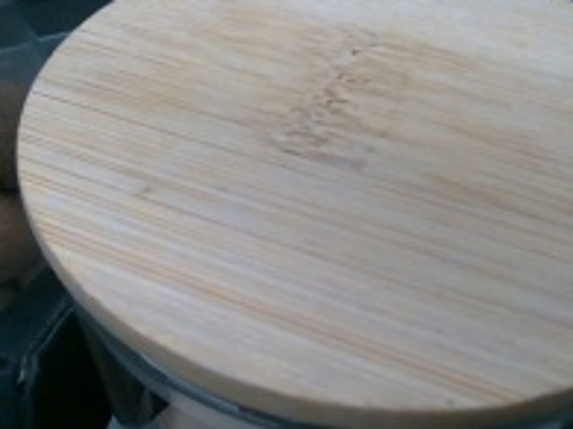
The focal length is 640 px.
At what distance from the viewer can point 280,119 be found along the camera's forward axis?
2.62 inches

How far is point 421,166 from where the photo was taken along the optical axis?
0.206ft

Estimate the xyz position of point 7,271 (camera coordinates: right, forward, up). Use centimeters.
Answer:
(-6.5, 14.6, -1.3)

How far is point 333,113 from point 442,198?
15 mm

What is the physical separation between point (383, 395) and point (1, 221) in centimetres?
11.6

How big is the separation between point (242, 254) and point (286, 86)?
2.3cm

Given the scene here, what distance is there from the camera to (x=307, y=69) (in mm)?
72

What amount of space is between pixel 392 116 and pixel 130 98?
28 millimetres

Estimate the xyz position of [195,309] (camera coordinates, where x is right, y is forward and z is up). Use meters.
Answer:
(-0.007, 0.051, -0.008)

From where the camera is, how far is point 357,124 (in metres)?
0.066

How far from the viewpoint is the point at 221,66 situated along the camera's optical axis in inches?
2.84

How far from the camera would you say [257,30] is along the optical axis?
77mm

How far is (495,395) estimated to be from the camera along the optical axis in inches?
1.87

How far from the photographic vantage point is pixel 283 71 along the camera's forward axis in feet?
0.235

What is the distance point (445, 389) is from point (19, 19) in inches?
4.51

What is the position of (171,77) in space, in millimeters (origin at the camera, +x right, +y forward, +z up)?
(-13, 71, 15)

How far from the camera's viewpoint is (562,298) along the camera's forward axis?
0.053m
